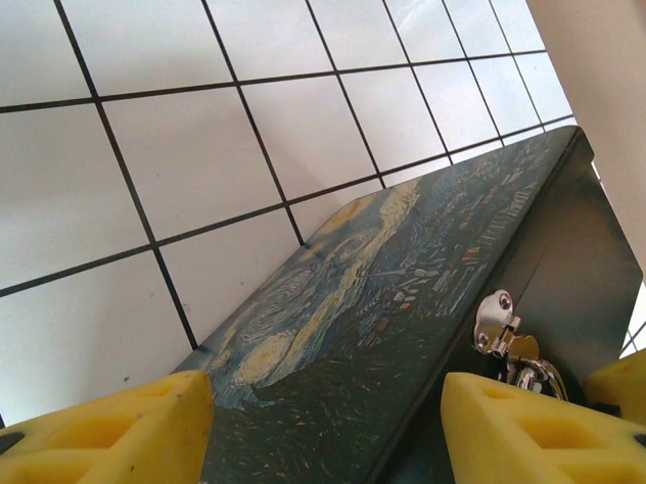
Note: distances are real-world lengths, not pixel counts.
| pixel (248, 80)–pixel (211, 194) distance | 102 mm |
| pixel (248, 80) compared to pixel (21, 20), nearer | Pixel (21, 20) |
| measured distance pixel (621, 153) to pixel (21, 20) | 714 mm |
